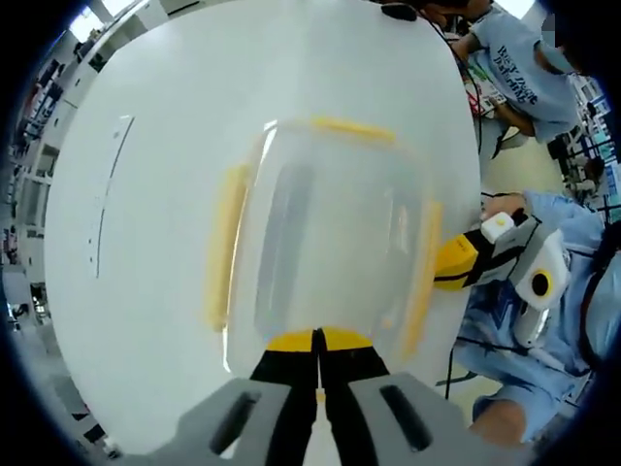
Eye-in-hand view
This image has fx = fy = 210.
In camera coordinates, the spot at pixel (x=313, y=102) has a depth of 0.20 meters.
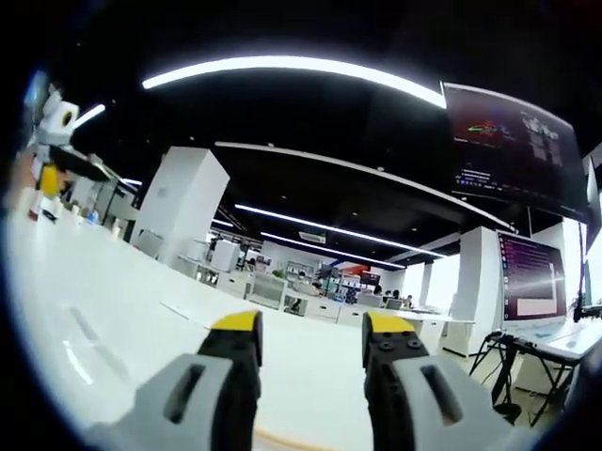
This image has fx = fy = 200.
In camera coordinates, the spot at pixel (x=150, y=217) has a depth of 2.48 meters.
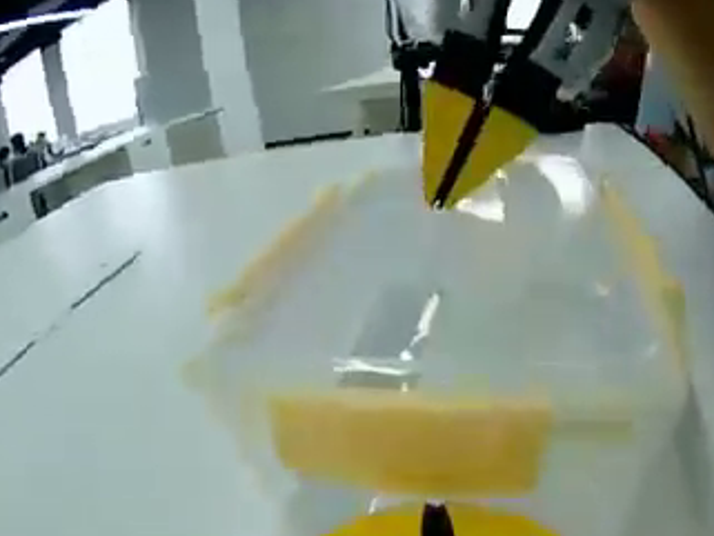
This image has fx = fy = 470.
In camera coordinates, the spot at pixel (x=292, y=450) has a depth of 0.10 meters.
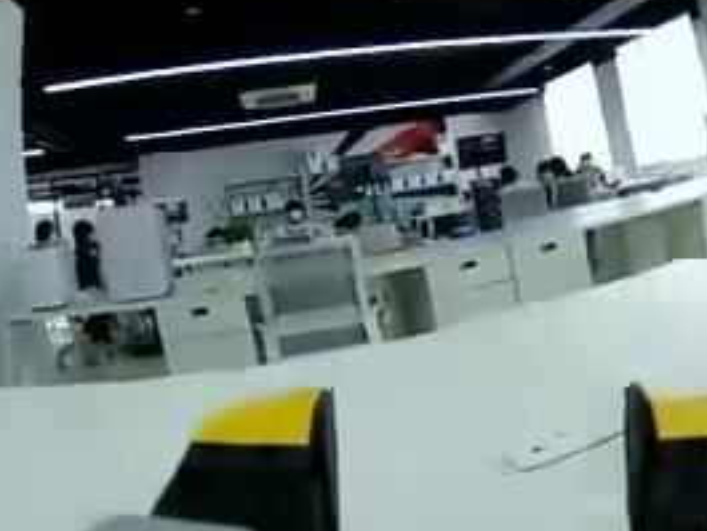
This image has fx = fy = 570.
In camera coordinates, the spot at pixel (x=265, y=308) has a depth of 2.35 meters.
